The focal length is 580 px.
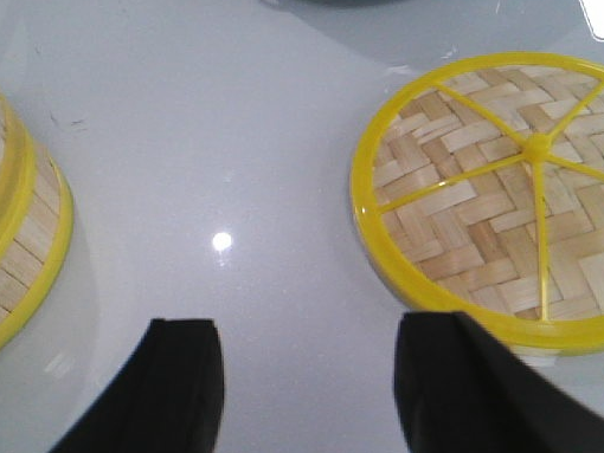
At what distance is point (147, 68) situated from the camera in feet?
1.621

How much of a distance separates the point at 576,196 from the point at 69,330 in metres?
0.320

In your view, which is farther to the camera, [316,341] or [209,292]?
[209,292]

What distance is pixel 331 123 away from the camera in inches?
17.22

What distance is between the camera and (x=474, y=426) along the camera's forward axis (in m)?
0.082

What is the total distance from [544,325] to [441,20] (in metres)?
0.275

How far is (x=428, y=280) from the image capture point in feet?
1.117

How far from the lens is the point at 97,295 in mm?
388

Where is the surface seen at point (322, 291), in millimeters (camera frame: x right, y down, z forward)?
(13, 41, 369)

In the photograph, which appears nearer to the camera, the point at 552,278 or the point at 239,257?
the point at 552,278

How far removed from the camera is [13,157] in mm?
358

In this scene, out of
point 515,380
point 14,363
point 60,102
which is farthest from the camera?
point 60,102

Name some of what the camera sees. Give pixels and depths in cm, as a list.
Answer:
- lid (529, 196): 34.2 cm

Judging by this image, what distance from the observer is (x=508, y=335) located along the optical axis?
32.2cm

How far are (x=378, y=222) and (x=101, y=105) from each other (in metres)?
0.261

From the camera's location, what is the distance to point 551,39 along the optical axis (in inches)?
17.82

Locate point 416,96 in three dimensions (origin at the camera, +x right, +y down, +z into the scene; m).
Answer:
(0.081, -0.092, 0.411)

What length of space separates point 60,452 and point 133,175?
380 millimetres
